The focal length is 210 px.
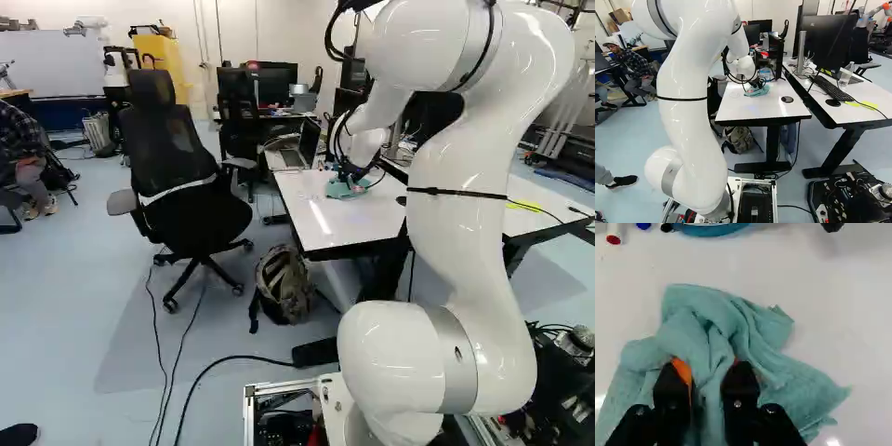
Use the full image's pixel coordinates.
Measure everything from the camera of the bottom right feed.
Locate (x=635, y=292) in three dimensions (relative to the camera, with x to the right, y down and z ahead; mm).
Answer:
(-121, -47, 221)

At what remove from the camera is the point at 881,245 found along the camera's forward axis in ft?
0.95

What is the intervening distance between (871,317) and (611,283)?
291 millimetres

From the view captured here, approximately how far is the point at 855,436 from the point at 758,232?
241 millimetres

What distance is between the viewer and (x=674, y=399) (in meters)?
0.12

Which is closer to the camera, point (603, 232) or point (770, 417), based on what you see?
point (770, 417)

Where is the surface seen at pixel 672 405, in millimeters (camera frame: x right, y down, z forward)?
(-41, 42, 123)

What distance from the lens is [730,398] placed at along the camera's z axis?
131 millimetres

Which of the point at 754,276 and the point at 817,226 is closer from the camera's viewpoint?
the point at 754,276

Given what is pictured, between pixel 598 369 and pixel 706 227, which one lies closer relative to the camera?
pixel 598 369

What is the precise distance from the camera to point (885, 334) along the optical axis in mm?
252

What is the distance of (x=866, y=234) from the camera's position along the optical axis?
29.2 cm

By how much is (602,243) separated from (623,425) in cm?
23.3

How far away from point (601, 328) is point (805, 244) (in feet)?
0.85

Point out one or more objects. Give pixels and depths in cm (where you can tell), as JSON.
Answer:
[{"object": "green towel", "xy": [712, 326]}, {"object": "bottle", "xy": [722, 229], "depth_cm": 24.8}]

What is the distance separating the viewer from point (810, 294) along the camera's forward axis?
0.833 feet

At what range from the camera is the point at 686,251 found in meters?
0.25

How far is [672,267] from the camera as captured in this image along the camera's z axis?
23.7 cm
